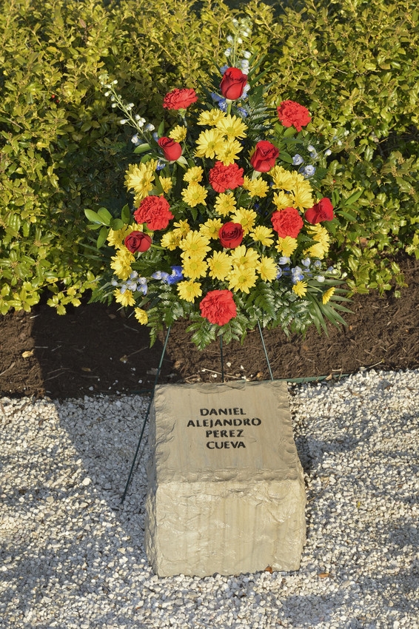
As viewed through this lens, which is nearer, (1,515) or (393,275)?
(1,515)

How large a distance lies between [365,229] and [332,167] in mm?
386

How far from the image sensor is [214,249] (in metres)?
2.90

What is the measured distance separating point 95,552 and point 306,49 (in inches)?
113

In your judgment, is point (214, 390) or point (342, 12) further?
point (342, 12)

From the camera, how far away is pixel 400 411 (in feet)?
11.7

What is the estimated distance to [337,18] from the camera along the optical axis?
14.7ft

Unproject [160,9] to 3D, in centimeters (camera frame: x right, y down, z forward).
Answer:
(-29, -181, 411)

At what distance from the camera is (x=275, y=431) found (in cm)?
278

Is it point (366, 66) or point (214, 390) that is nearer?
point (214, 390)

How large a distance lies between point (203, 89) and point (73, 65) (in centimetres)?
91

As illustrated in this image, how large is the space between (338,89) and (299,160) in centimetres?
127

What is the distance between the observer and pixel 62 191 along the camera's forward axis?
363 centimetres

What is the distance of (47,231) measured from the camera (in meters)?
3.72

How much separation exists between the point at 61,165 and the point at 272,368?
1.56 meters

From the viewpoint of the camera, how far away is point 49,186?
3.66m

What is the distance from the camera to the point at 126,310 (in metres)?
4.01

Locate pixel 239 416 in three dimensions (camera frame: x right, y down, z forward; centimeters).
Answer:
(12, 42, 282)

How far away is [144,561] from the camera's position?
2.82 metres

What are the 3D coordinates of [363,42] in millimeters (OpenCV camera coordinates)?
(880, -1551, 3951)

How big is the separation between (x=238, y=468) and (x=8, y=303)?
1749mm
